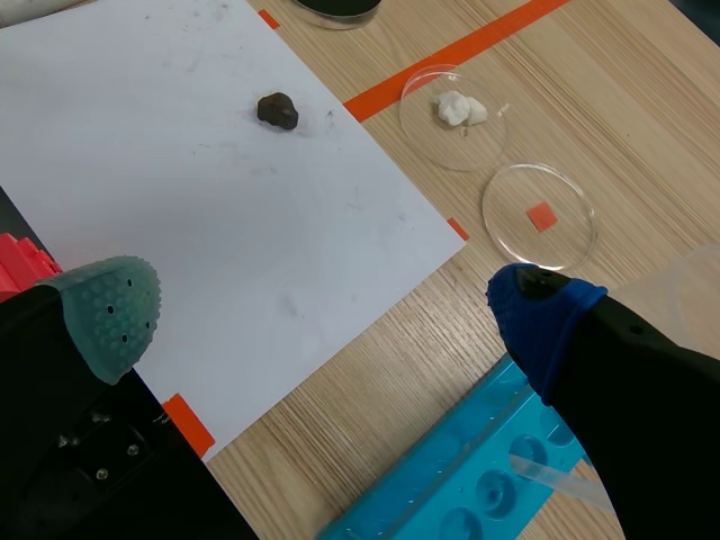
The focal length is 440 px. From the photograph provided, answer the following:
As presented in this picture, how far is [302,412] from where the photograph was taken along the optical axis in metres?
0.250

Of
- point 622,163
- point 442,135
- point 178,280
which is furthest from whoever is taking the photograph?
point 622,163

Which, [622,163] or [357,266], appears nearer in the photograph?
[357,266]

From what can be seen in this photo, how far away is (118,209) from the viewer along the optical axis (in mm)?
265

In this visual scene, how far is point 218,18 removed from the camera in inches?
12.92

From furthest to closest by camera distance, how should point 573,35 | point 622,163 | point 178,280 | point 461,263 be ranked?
1. point 573,35
2. point 622,163
3. point 461,263
4. point 178,280

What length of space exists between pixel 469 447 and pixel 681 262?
0.241 m

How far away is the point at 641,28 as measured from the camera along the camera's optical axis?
0.436m

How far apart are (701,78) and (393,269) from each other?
1.281 feet

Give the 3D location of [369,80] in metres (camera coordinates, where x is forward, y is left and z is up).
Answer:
(0.340, -0.002, 0.145)

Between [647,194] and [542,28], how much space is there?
180mm

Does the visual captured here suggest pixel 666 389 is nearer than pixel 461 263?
Yes

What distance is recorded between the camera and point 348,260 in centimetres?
28.7

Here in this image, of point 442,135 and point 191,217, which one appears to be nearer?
point 191,217

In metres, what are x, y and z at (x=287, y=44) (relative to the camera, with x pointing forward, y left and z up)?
(0.334, 0.061, 0.171)

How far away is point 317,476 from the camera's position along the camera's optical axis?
241mm

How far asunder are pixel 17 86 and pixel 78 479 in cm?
24.3

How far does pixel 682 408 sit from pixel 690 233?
37.1 cm

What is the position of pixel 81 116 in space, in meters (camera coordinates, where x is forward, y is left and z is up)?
(0.279, 0.184, 0.097)

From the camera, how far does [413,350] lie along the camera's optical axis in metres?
0.277

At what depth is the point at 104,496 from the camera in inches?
8.38

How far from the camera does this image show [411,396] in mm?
267

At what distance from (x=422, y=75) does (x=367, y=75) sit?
4.6 centimetres
